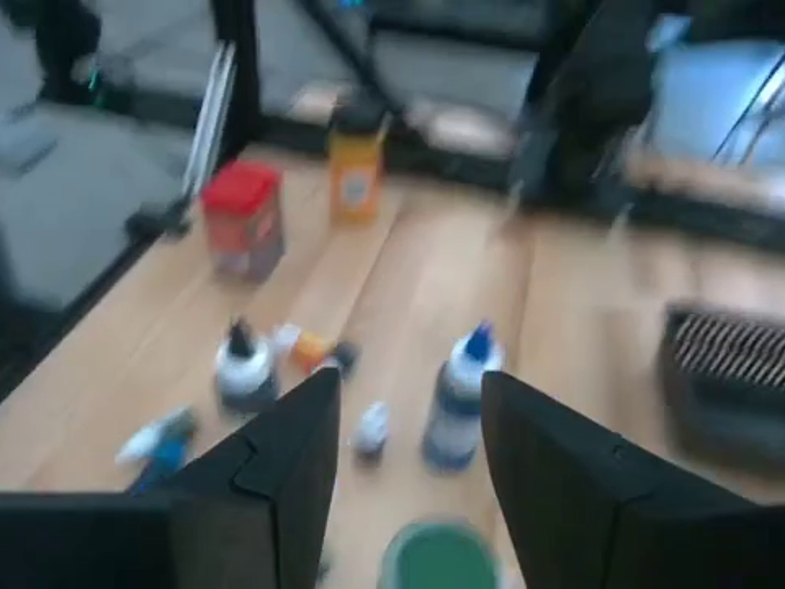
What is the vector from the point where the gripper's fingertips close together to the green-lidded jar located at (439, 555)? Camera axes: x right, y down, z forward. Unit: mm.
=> (14, 78, 89)
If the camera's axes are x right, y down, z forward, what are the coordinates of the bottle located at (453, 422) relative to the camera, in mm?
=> (46, 71, 304)
